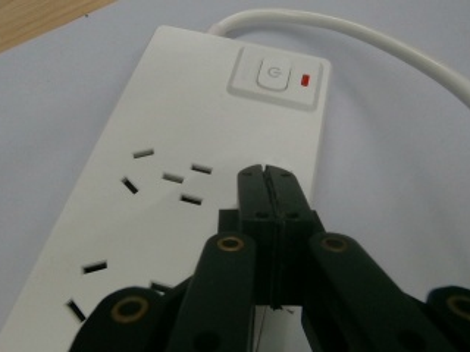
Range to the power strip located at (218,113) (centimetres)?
13 centimetres.
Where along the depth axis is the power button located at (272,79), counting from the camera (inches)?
5 inches.
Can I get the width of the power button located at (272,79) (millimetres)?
13 millimetres.
